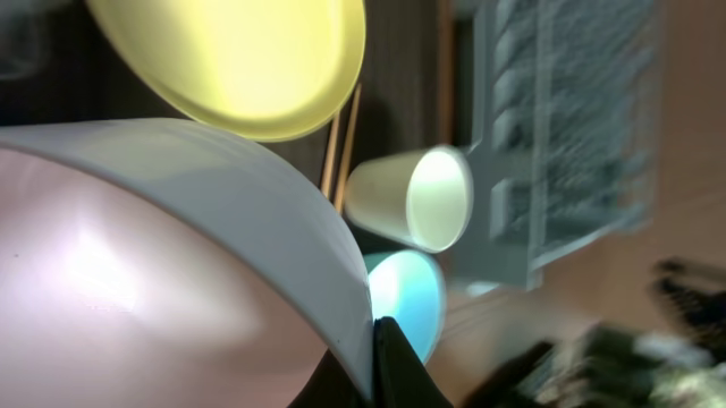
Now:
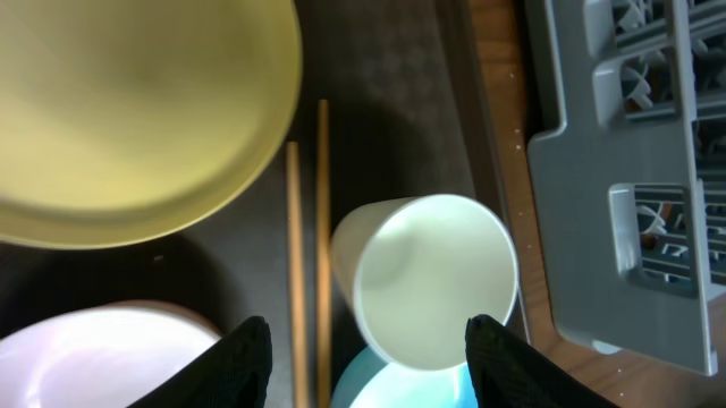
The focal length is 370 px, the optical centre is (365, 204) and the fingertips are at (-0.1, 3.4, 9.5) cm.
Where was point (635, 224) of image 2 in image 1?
[506, 206]
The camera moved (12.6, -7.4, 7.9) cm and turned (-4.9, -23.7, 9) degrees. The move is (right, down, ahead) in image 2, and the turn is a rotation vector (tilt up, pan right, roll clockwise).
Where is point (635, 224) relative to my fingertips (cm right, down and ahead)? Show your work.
In image 1: (506, 206)
Lens distortion: small
Corrected for the turn = (506, 206) rotated by (4.9, 23.7, -9) degrees = (726, 126)
Disparity in y = 126 - 224 = -98 px
Pixels from centre = 126 - 204 = -78 px
Depth = (focal length * move down - pixels from centre * move ahead) / disparity = (370 * (-7.4) - (-78) * 7.9) / (-98) = (-2738 - (-616.2)) / (-98) = -2121.8 / (-98) = 21.7 cm
Right of the camera: about 16.1 cm
Down from the camera: about 1.2 cm
Offset = (right, down, depth) - fingertips = (16.1, 1.2, 21.7) - (-0.1, 3.4, 9.5) = (16.2, -2.2, 12.2) cm
Between the fingers? no
